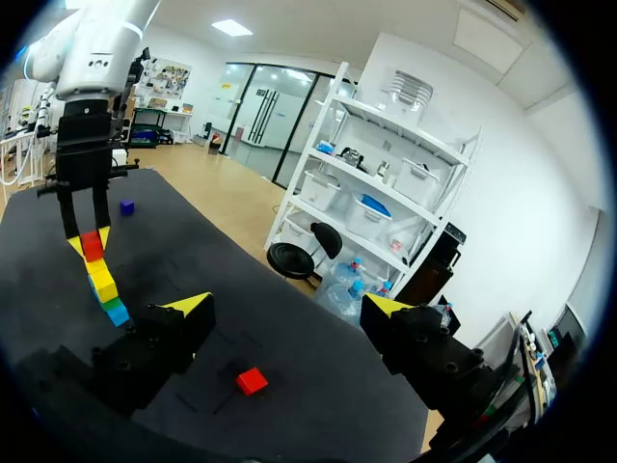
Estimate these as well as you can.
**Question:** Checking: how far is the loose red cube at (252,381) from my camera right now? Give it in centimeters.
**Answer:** 20.7 cm

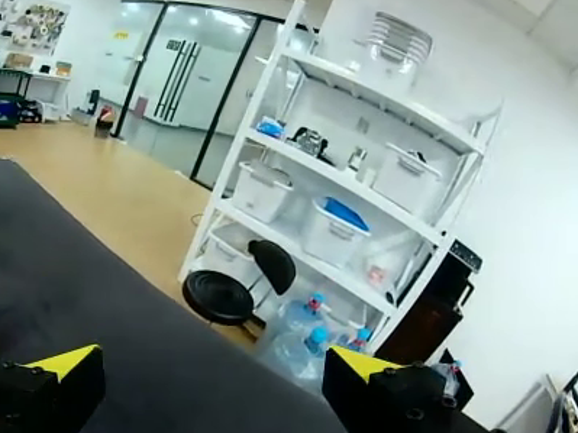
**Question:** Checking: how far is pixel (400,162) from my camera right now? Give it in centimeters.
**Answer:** 129.9 cm

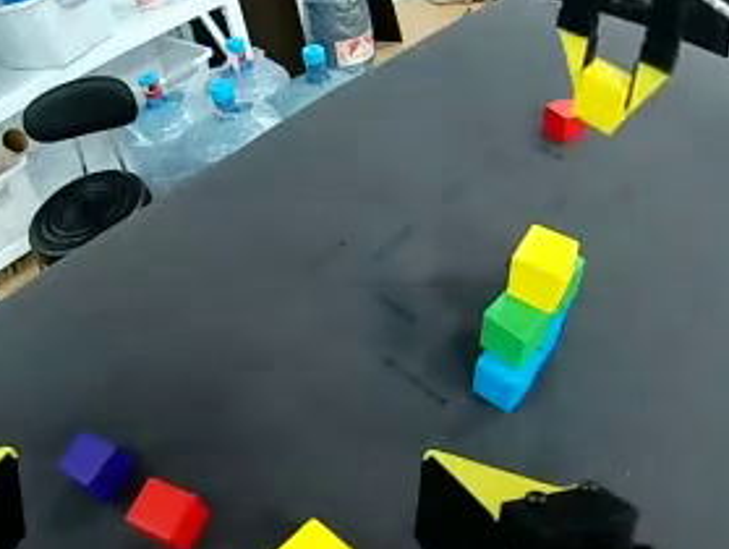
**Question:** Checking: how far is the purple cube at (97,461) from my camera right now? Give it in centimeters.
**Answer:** 28.4 cm

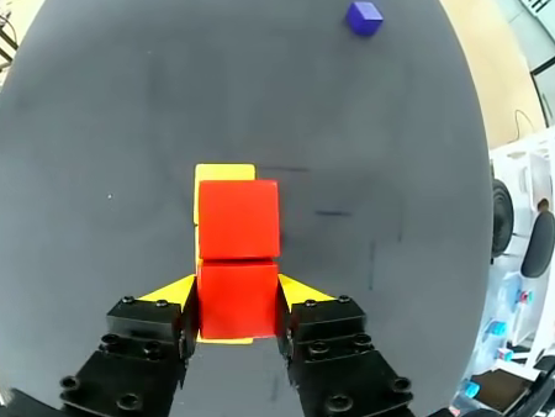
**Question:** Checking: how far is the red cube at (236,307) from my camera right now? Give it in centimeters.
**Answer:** 9.3 cm

